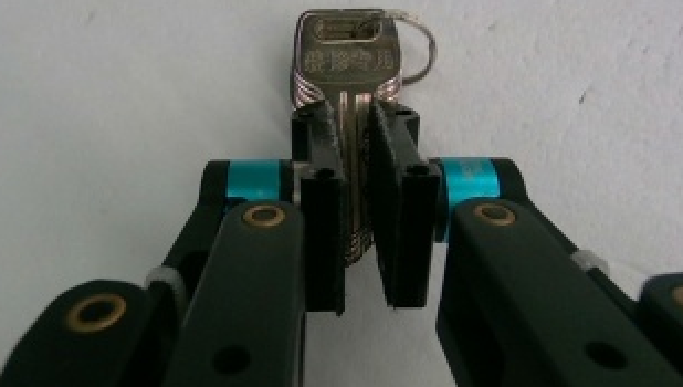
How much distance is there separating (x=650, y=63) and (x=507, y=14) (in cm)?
3.9

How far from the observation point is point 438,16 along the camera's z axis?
124mm

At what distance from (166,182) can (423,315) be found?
0.212 ft

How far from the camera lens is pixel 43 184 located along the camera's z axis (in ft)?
0.342

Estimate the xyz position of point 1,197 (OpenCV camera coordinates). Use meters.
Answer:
(-0.076, 0.001, 0.103)

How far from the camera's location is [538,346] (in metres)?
0.053

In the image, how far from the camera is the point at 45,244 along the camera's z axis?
0.334 ft

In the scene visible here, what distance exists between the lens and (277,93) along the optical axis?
0.115 m

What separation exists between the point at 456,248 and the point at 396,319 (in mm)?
37

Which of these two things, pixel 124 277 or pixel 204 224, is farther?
pixel 124 277

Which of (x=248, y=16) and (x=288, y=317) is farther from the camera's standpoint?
(x=248, y=16)

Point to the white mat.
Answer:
(9,34)

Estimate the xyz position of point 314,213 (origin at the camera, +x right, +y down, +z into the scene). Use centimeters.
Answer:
(-0.5, 0.3, 8.1)

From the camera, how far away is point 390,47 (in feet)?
0.333

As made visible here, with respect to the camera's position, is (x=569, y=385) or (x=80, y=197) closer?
(x=569, y=385)

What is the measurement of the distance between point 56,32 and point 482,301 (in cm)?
11.4

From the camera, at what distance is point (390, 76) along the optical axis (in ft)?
0.330

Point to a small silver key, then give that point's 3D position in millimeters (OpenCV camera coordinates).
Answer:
(345,69), at (1, -26, 100)

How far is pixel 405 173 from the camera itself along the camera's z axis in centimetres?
7.9
